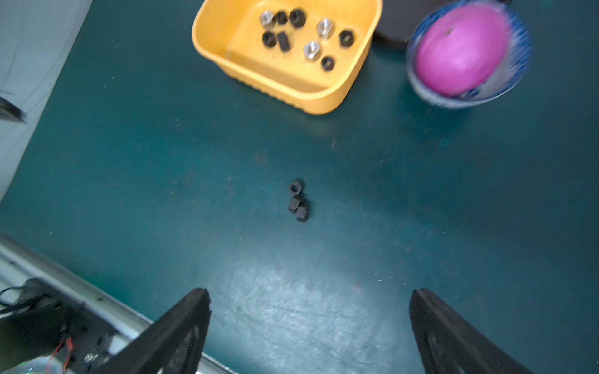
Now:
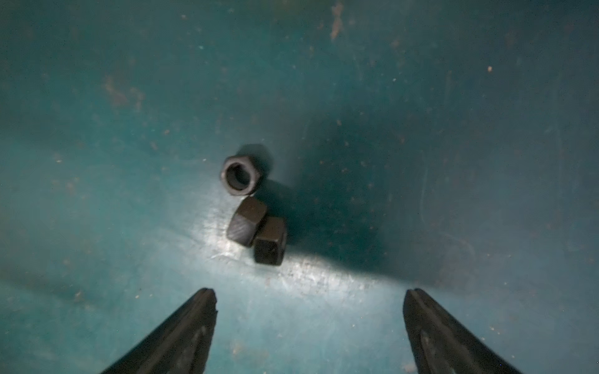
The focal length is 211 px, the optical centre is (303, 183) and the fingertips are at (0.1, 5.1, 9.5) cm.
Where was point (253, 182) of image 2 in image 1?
[299, 190]
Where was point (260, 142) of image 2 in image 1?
[303, 178]
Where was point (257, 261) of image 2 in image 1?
[296, 220]
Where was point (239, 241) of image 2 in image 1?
[290, 210]
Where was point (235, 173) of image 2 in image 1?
[293, 187]
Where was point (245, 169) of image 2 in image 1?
[297, 186]
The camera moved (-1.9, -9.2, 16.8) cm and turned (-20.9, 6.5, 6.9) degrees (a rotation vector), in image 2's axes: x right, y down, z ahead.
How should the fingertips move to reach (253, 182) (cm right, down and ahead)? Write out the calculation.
Same point in image 1: (299, 190)
Lens distortion: small
Corrected for the turn = (299, 190) rotated by (20.9, -6.5, -6.9) degrees = (270, 112)
Shift in y = 112 - 182 = -70 px
Pixels from centre = 112 - 183 = -71 px
Depth = (focal length × move down - pixels from centre × move ahead) / shift = (211 × (-9.2) - (-71) × 16.8) / (-70) = (-1941.2 - (-1192.8)) / (-70) = -748.4 / (-70) = 10.7 cm
Right of the camera = (x - centre x) × depth / focal length = (253 - 303) × 10.7 / 211 = -2.5 cm
Down from the camera = (y - centre y) × depth / focal length = (182 - 183) × 10.7 / 211 = -0.1 cm
From the fingertips = (right, down, depth) - fingertips = (-2.5, -0.1, 10.7) - (0.1, 5.1, 9.5) = (-2.6, -5.2, 1.2) cm
Would closing now pinch that exact spot? no
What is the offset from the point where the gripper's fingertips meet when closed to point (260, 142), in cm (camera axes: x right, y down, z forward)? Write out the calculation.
Same point in image 1: (303, 178)
Lens distortion: small, but non-square pixels can throw off triangulation
Estimated depth ≈ 10.6 cm
Right of the camera ≈ -2.2 cm
Down from the camera ≈ -1.9 cm
From the fingertips = (right, down, depth) - fingertips = (-2.2, -1.9, 10.6) - (0.1, 5.1, 9.5) = (-2.3, -7.0, 1.1) cm
Would closing now pinch that exact spot? no
